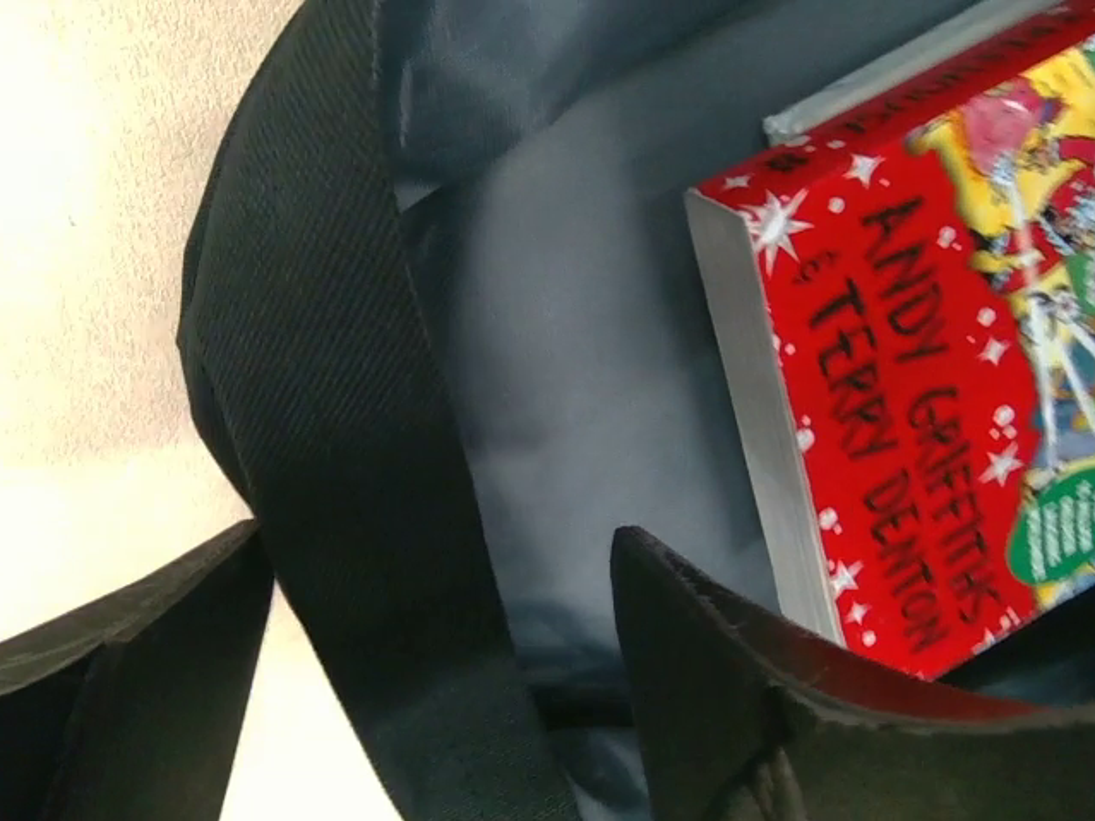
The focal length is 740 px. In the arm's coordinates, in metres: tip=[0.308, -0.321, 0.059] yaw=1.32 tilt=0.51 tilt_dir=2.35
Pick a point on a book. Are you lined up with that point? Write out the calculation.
Book: at (977, 343)
Spot straight below the gripper: (442, 536)
Gap right in the picture ≈ 0.113 m
Gap up in the picture ≈ 0.035 m
Picture right, in the arm's axes = (cos(yaw), sin(yaw)) = (cos(1.32), sin(1.32)) = (0.248, 0.969)
Picture up, in the arm's axes = (-sin(yaw), cos(yaw)) = (-0.969, 0.248)
Move = gap right × picture right + gap up × picture up = 0.113 × (0.248, 0.969) + 0.035 × (-0.969, 0.248) = (-0.006, 0.118) m
Goal = tip + move = (0.308, -0.321) + (-0.006, 0.118) = (0.302, -0.203) m
Length of the move = √((-0.006)² + 0.118²) = 0.118 m
Lined up (within 0.02 m)? 0.118 ≥ 0.02, so no
